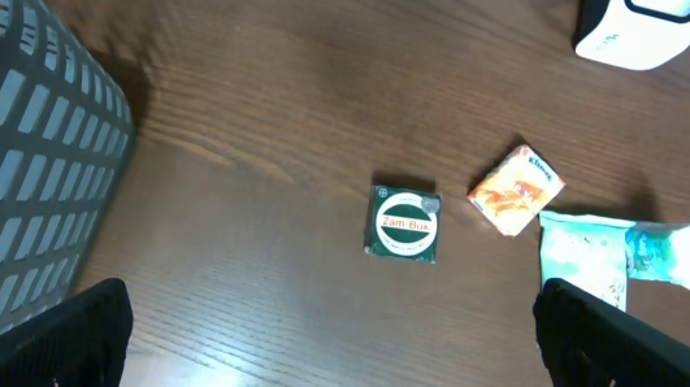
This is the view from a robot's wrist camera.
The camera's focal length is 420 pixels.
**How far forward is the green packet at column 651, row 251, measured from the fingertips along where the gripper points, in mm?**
221 mm

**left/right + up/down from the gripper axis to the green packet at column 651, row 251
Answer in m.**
0.283 m to the right and 0.165 m down

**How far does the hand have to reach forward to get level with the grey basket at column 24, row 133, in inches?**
5.0 in

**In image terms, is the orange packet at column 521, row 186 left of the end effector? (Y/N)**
N

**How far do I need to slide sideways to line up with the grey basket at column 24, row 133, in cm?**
15.7 cm to the left

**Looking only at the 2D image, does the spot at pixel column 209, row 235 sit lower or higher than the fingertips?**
higher

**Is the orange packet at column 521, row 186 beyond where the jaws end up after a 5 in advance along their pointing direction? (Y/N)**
Y

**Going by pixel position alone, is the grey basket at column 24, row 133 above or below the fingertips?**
above

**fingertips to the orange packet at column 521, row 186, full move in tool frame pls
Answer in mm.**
179 mm to the right, 126 mm down and 266 mm forward

